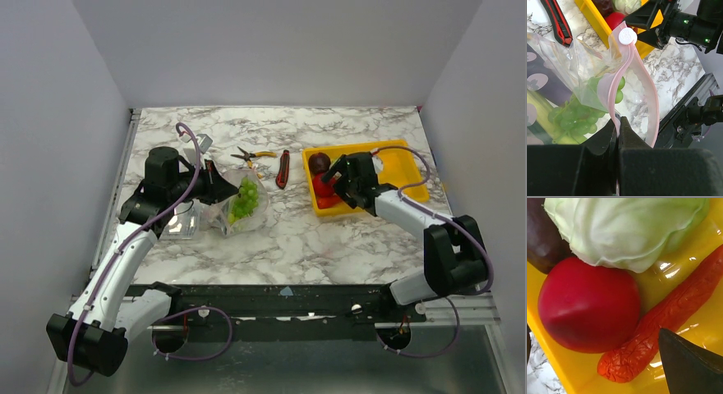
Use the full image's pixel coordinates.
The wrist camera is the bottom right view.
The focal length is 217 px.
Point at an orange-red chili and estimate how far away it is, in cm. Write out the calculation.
Location: (670, 313)
Edges: (658, 303), (681, 326)
Size in pixels = √((681 - 658)² + (326 - 303)²) = 33 px
True size ≈ 2.4 cm
Depth = focal length · true size / size in pixels = 217 · 2.4 / 33 = 15.8 cm
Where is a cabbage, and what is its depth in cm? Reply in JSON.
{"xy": [628, 212], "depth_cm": 9.9}
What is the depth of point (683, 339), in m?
0.12
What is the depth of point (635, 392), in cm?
20.6
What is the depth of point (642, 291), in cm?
19.1
